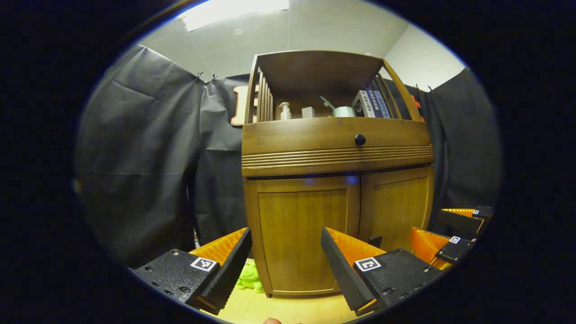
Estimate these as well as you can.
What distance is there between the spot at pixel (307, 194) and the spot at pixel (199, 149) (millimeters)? The direct distance between the spot at pixel (307, 194) and the spot at pixel (199, 149) works out to 597 millimeters.
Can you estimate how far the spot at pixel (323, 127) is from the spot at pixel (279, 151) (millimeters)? The estimated distance from the spot at pixel (323, 127) to the spot at pixel (279, 151) is 116 millimeters.
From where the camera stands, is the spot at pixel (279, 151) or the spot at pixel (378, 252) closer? Looking at the spot at pixel (279, 151) and the spot at pixel (378, 252), the camera sits closer to the spot at pixel (378, 252).
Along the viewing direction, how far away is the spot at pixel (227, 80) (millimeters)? In this image, the depth of the spot at pixel (227, 80) is roughly 777 millimeters.
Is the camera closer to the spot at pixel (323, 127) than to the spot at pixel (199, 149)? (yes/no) yes
